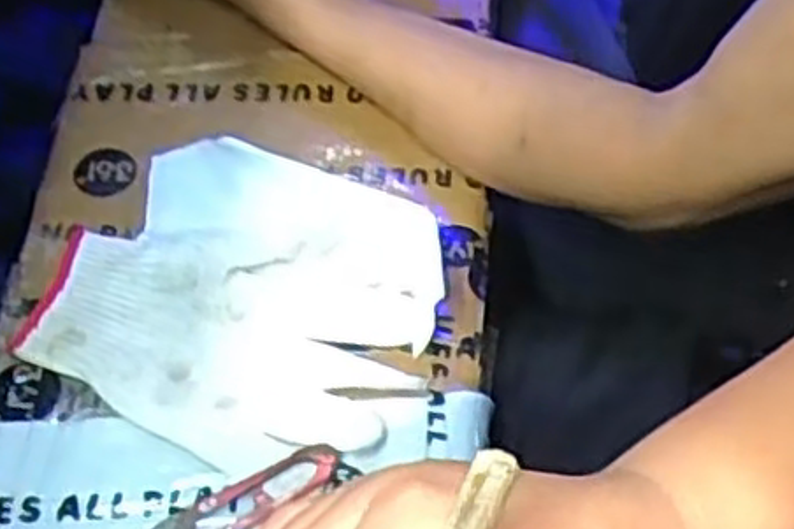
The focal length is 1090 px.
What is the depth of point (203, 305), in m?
0.54
